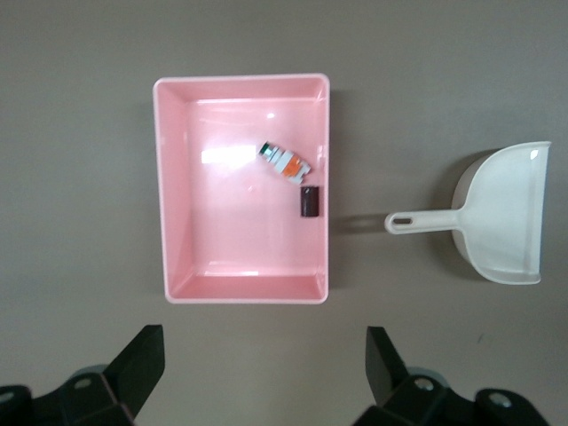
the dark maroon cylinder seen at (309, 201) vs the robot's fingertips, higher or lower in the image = higher
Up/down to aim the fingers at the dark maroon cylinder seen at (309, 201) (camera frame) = up
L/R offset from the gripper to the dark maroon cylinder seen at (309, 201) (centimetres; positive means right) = 4.6
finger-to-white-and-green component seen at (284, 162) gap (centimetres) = 42.5
